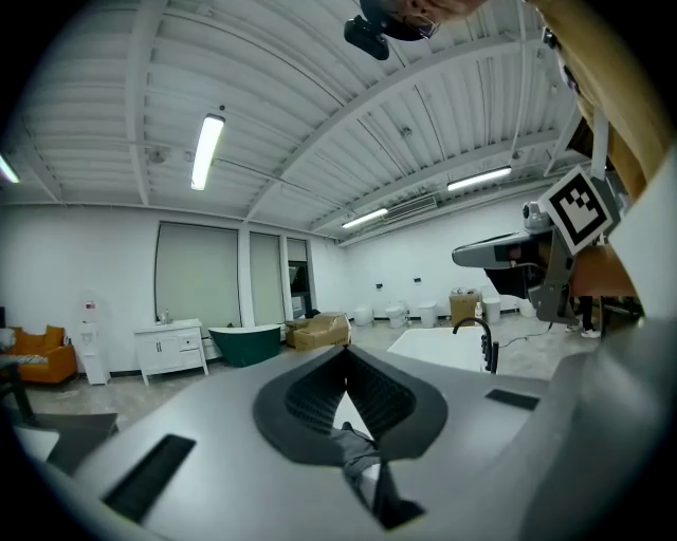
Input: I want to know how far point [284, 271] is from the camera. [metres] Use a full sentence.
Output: The distance between the lens and point [284, 271] is 3.656 metres.
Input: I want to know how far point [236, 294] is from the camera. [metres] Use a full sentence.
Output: The distance between the lens and point [236, 294] is 2.848 metres.
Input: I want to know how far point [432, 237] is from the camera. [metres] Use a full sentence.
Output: The distance between the lens and point [432, 237] is 3.707 metres.
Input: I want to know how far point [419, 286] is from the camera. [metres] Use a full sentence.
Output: The distance between the lens and point [419, 286] is 3.903 metres.
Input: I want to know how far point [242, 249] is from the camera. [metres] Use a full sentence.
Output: The distance between the lens and point [242, 249] is 2.973 metres.
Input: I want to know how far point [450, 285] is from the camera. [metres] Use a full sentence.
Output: The distance between the lens and point [450, 285] is 3.424 metres.
